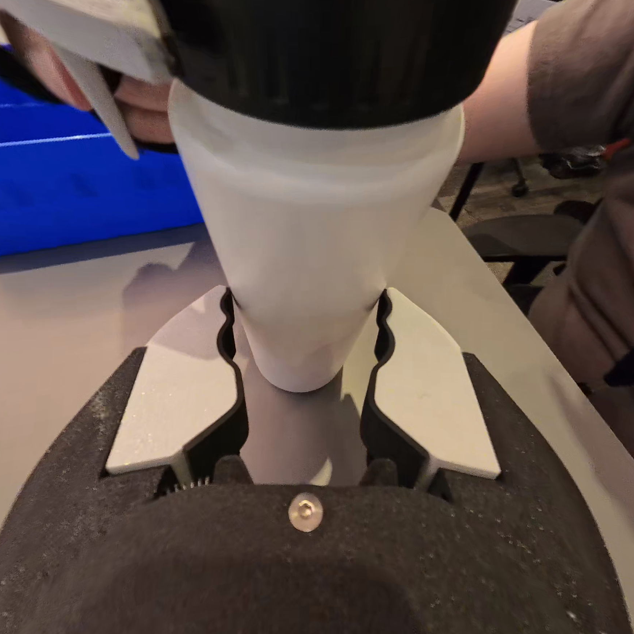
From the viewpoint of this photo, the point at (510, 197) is 151 cm away.
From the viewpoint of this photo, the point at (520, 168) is 147 cm away.
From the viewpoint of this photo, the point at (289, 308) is 10 cm away.
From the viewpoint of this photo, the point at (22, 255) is 27 cm away.
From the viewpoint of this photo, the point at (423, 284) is 28 cm away.
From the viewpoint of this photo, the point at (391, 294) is 12 cm away.
